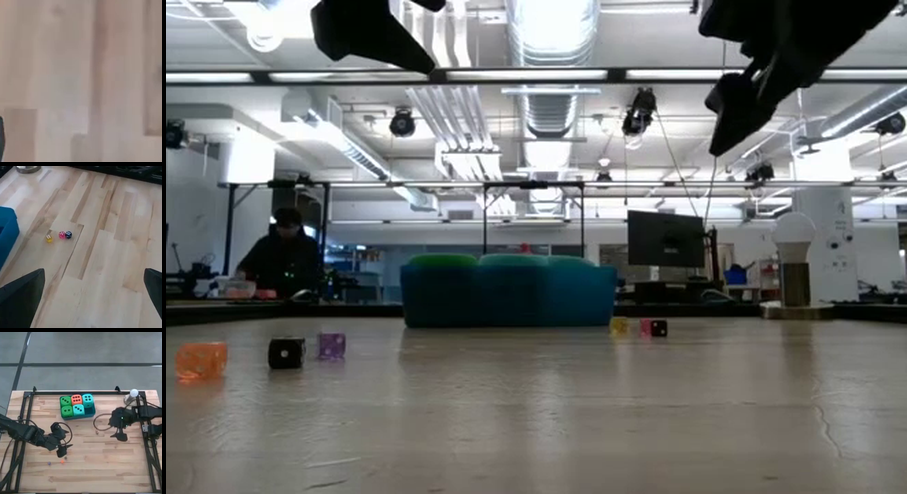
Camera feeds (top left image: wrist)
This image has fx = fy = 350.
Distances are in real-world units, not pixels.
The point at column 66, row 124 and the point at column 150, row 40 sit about 98 mm from each other.
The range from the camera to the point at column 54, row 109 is 287 mm.
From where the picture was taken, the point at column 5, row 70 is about 301 mm away.
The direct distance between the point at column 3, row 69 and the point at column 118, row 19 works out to 107 mm.
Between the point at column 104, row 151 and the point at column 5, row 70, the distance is 109 mm.
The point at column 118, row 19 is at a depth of 294 mm.
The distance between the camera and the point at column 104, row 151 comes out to 272 mm.
